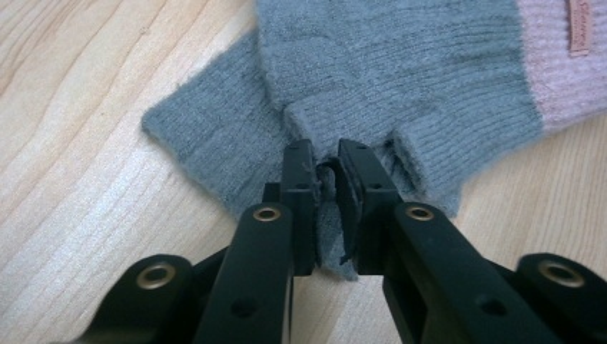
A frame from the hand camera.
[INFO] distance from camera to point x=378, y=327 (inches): 4
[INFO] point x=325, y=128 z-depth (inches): 4
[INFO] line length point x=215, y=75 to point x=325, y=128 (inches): 2
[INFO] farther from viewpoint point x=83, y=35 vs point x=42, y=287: point x=83, y=35
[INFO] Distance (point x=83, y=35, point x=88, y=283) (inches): 4
